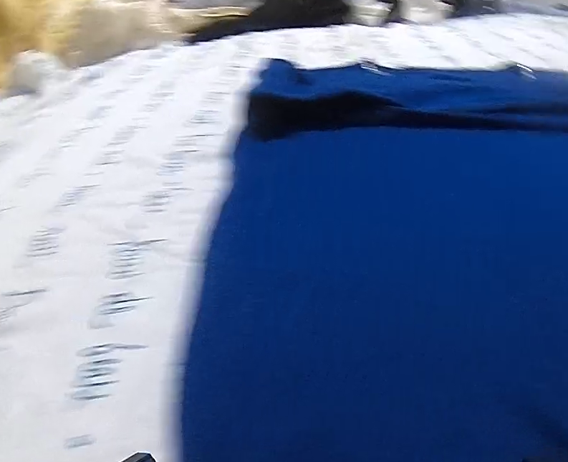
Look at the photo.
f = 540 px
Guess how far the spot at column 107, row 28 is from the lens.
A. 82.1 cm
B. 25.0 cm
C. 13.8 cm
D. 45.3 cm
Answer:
A
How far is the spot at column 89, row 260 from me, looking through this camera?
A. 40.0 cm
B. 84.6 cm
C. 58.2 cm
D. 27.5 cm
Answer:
D
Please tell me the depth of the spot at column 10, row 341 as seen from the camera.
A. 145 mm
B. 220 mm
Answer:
B
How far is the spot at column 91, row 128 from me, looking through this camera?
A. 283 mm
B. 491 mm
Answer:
B
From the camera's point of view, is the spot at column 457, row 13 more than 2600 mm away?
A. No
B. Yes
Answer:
A
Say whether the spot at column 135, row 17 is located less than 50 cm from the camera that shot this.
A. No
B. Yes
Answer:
A
